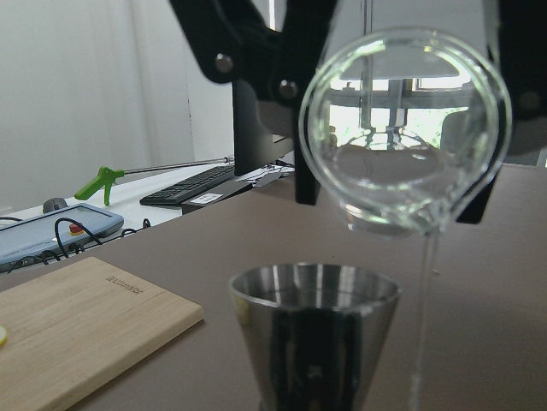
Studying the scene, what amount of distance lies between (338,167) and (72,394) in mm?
352

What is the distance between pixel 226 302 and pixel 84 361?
0.171 metres

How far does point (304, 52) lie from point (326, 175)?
31 millimetres

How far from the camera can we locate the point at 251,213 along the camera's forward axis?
80.2 cm

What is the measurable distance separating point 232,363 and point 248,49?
1.132ft

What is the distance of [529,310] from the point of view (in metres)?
0.452

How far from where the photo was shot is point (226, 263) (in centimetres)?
59.4

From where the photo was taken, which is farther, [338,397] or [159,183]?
[159,183]

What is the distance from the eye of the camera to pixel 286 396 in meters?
0.100

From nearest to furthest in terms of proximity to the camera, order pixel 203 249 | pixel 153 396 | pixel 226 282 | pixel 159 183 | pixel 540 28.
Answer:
pixel 540 28 → pixel 153 396 → pixel 226 282 → pixel 203 249 → pixel 159 183

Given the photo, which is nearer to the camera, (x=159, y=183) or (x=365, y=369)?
(x=365, y=369)

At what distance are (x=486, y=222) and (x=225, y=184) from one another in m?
0.701

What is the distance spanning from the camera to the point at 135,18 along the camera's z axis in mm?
2363

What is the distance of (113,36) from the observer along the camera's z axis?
93.67 inches

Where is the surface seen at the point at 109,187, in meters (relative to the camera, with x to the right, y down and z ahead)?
(-0.500, -0.060, 1.210)

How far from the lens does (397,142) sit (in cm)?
9.9

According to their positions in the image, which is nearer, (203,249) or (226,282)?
(226,282)

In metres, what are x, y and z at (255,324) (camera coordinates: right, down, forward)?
(-0.004, 0.029, 0.098)

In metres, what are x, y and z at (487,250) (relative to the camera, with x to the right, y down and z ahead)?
(0.325, 0.065, 0.604)

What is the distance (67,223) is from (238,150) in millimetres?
467

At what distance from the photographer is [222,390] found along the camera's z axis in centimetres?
35.6

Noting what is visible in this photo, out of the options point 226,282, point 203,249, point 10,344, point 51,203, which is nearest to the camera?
point 10,344

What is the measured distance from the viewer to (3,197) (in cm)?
226.9
